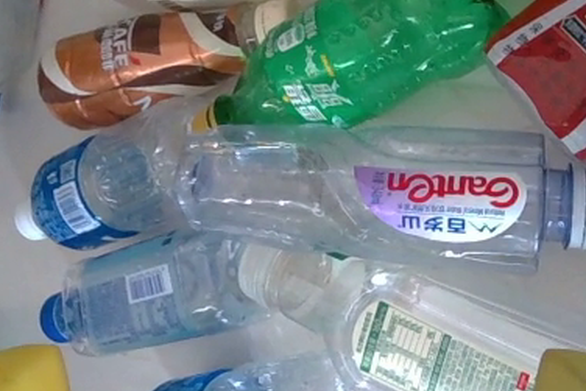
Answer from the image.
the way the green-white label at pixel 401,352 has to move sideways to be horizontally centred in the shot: left.
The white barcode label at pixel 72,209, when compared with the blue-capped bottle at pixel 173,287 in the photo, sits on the left.
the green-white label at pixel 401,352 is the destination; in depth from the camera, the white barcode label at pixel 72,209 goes closer
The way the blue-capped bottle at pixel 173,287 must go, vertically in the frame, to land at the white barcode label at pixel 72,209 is up.
